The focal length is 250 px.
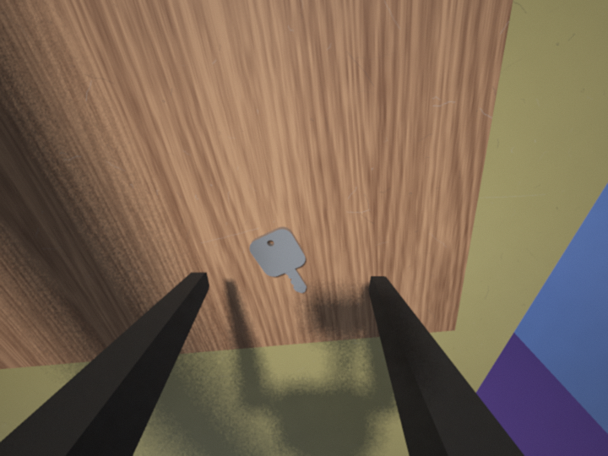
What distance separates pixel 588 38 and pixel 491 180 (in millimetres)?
63

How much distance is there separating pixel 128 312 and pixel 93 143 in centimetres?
11.1

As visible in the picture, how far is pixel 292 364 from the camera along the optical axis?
0.634ft

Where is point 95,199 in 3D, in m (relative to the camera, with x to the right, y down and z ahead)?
(-0.113, -0.015, 0.135)

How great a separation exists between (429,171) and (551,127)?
0.188 ft

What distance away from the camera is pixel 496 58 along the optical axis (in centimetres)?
10.5

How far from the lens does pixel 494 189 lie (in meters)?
0.131

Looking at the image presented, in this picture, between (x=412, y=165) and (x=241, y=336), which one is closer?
(x=412, y=165)

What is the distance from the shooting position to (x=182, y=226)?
5.55 inches

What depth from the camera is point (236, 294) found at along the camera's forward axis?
0.162 meters

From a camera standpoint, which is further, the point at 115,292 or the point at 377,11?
the point at 115,292

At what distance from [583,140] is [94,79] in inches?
9.02

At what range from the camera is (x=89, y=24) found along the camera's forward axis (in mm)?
102

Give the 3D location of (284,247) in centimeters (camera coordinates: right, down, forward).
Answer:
(-1.1, 1.1, 14.2)

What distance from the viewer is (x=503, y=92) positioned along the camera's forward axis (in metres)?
0.112

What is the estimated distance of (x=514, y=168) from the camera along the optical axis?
12.6 cm

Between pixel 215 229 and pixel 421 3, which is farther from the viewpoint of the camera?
pixel 215 229
